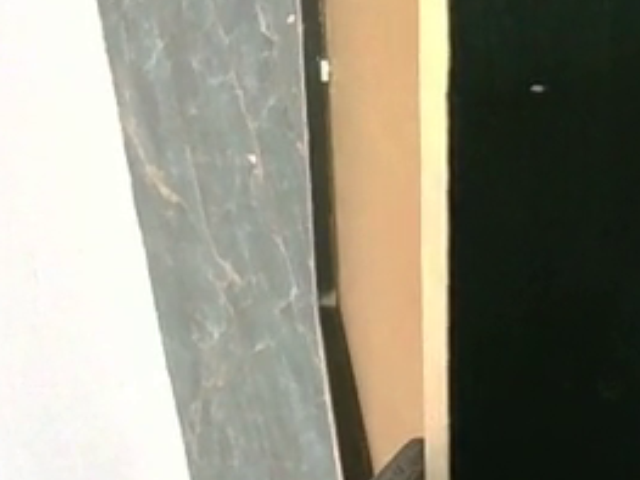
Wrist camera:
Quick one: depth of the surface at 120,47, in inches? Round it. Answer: About 24 in.
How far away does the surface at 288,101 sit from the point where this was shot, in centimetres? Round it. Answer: It's about 47 cm away.
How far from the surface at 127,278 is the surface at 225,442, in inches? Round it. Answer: roughly 5 in
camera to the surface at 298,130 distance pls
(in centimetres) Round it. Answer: That's 47 cm.
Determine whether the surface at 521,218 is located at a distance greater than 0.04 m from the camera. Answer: yes
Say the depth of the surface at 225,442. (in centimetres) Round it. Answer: Estimated at 61 cm.
